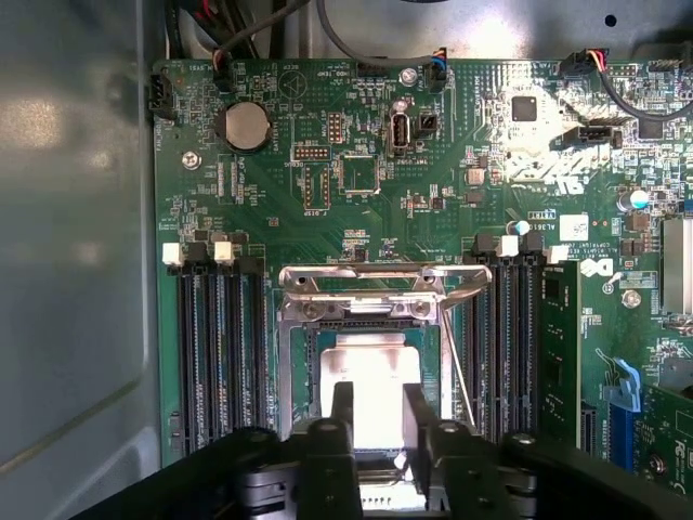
Quick sanity check: point (379, 351) more than 80 millimeters out from the camera? Return JSON.
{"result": true}

What depth does the camera see the motherboard near (357, 163) at? (in millimeters) Return JSON.
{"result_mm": 187}

Tell me the distance between the camera and the cpu near (375, 363). (in millimeters) Return JSON.
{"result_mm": 179}

I'm checking: point (683, 271) further than 90 millimeters from the camera? Return JSON.
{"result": true}

how far away is the cpu near (375, 363) from the motherboard near (357, 163)
(in millimeters) Return JSON.
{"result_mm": 87}

